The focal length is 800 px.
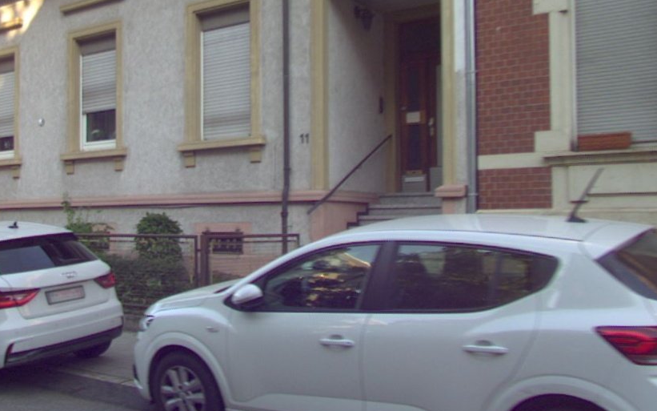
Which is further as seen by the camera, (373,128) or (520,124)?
(373,128)

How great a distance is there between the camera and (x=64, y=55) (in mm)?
13711

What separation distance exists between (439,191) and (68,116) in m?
6.48

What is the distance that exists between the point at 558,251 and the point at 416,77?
9002 mm

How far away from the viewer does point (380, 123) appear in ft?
41.1

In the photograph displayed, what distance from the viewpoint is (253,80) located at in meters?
11.6

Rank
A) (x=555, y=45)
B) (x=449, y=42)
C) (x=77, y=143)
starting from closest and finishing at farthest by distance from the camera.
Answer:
(x=555, y=45) < (x=449, y=42) < (x=77, y=143)

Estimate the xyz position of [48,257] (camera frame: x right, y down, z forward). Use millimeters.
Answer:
(-2499, 458, 6849)

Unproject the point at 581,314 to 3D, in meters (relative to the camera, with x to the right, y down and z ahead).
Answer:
(1.23, 0.53, 4.35)

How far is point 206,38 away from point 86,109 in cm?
289

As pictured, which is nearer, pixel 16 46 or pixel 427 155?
pixel 427 155

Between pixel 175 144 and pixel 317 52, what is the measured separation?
2763 millimetres

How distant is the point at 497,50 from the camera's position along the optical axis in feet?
32.3

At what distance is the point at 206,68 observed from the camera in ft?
40.1

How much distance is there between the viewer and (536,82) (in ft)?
31.7

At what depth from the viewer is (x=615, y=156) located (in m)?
9.25

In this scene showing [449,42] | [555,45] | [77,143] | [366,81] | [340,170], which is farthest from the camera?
[77,143]

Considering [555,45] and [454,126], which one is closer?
[555,45]

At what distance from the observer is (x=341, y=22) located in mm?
11562

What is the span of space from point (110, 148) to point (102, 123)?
4.53 feet

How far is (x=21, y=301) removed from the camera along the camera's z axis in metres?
6.54

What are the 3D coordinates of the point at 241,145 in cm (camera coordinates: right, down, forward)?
(-129, -86, 1171)

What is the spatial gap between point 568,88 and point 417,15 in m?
3.67
